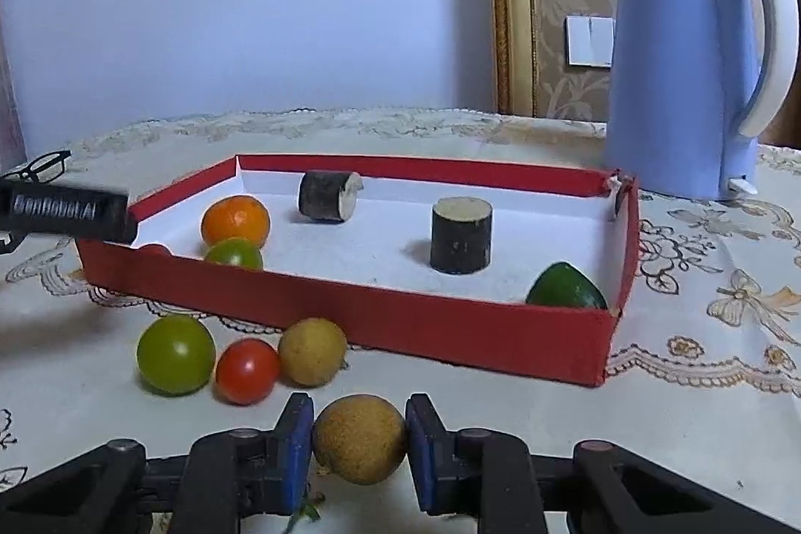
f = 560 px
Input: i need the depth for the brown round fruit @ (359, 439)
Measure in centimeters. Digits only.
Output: 13
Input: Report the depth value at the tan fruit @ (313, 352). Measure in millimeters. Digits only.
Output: 221
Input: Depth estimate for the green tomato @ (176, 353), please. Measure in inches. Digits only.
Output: 9
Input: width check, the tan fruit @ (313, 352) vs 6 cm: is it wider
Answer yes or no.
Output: No
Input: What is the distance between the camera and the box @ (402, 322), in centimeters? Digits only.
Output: 23
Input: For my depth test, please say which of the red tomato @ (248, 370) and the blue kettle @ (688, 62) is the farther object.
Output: blue kettle
